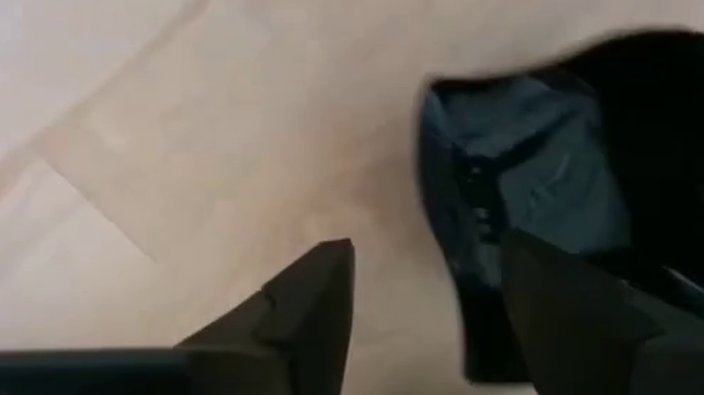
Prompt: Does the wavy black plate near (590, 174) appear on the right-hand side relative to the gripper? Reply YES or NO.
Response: YES

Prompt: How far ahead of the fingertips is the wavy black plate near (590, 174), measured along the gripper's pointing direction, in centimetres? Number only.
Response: 3.2

